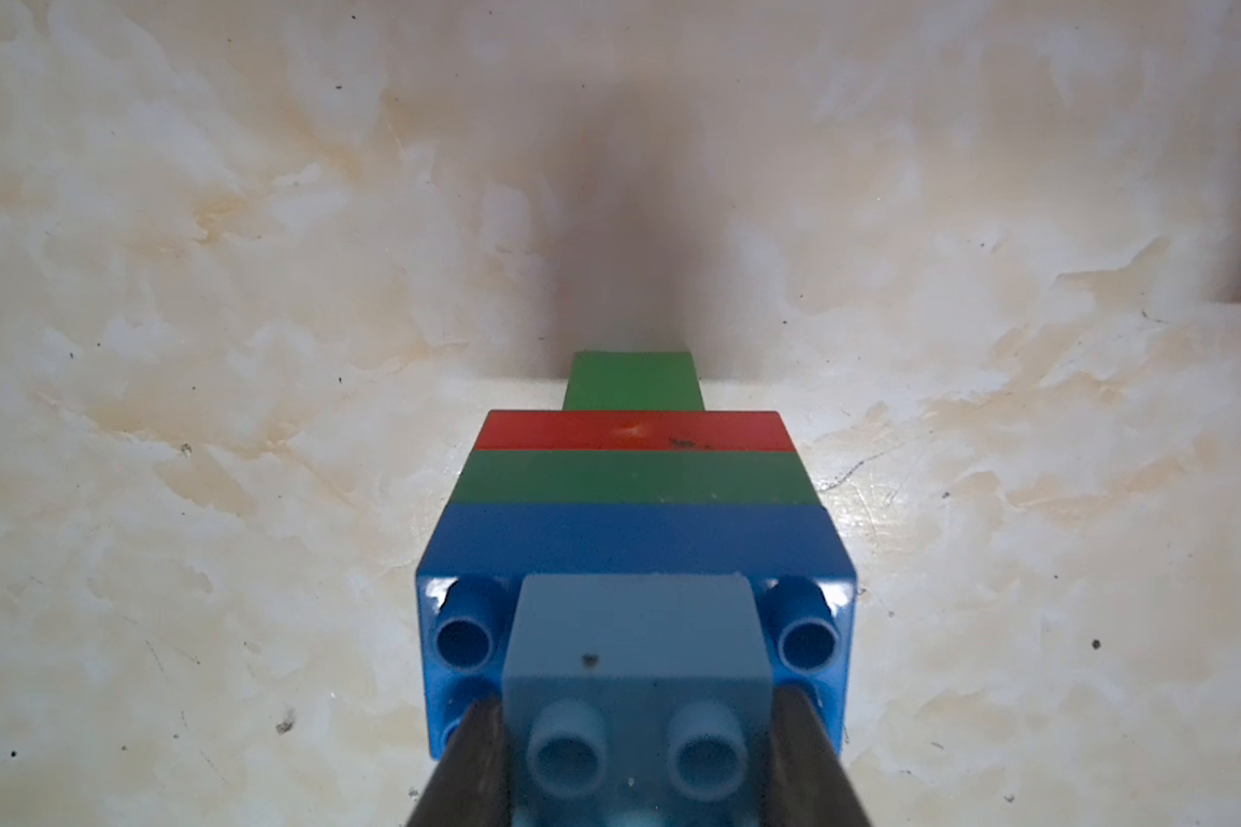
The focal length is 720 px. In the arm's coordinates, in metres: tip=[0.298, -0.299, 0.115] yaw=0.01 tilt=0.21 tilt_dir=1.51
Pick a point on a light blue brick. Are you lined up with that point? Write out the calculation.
Light blue brick: pixel (638, 653)
Where the gripper would land: (619, 749)
Error right in the image ~ 0.002 m
Error up in the image ~ 0.017 m
Image right, in the arm's axes = (cos(yaw), sin(yaw)) = (cos(0.01), sin(0.01)) = (1.000, 0.010)
Image up, in the arm's axes = (-sin(yaw), cos(yaw)) = (-0.010, 1.000)
Move = error right * image right + error up * image up = 0.002 * (1.000, 0.010) + 0.017 * (-0.010, 1.000) = (0.002, 0.017) m
Goal = tip + move = (0.298, -0.299) + (0.002, 0.017) = (0.300, -0.282) m
Length of the move = sqrt(0.002**2 + 0.017**2) = 0.017 m
Lined up (within 0.02 m)? 0.017 < 0.02, so yes
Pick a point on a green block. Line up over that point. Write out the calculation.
Green block: pixel (638, 486)
Where the gripper would land: (619, 749)
Error right in the image ~ 0.004 m
Error up in the image ~ 0.018 m
Image right, in the arm's axes = (cos(yaw), sin(yaw)) = (cos(0.01), sin(0.01)) = (1.000, 0.010)
Image up, in the arm's axes = (-sin(yaw), cos(yaw)) = (-0.010, 1.000)
Move = error right * image right + error up * image up = 0.004 * (1.000, 0.010) + 0.018 * (-0.010, 1.000) = (0.004, 0.018) m
Goal = tip + move = (0.298, -0.299) + (0.004, 0.018) = (0.302, -0.281) m
Length of the move = sqrt(0.004**2 + 0.018**2) = 0.018 m
Lined up to begin with (within 0.02 m)? 0.018 < 0.02, so yes
